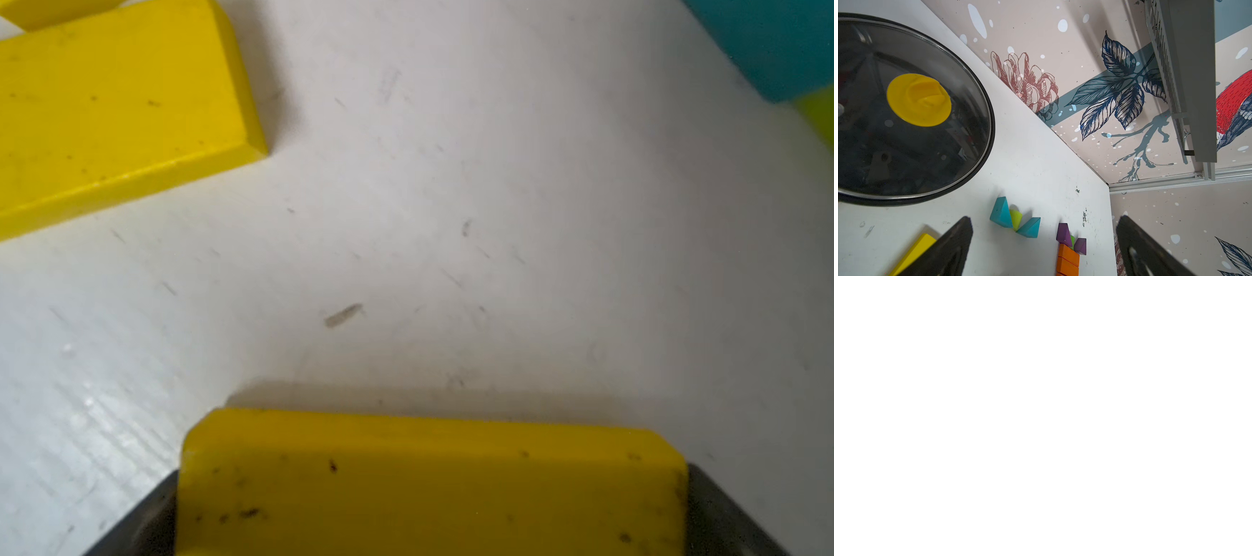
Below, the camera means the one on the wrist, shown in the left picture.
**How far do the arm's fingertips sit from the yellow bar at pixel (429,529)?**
I estimate 1.8 centimeters.

